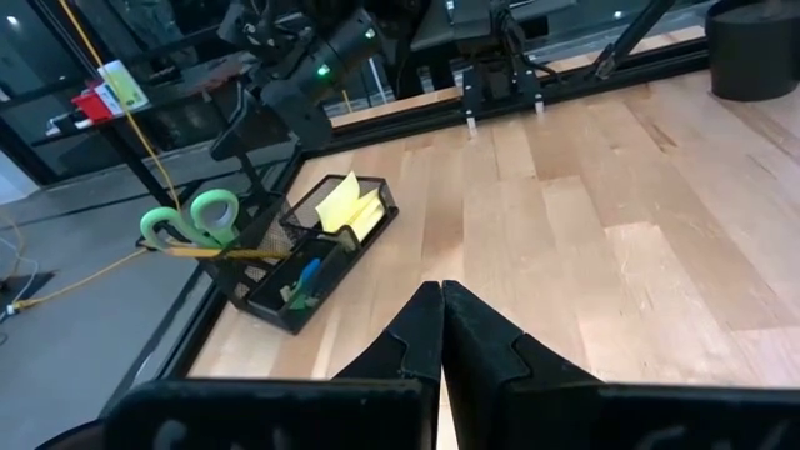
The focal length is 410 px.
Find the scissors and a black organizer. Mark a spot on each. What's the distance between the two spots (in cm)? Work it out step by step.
Scissors: at (213, 223), depth: about 36.1 cm
Black organizer: at (281, 229), depth: about 46.0 cm
Gap across the image: about 3.2 cm
Depth gap = 46.0 - 36.1 = 9.9 cm
Total distance = sqrt(gap across the image^2 + depth gap^2) = sqrt(3.2^2 + 9.9^2) = 10.4 cm
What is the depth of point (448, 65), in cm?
92.8
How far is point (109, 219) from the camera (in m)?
3.04
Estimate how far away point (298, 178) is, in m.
0.70
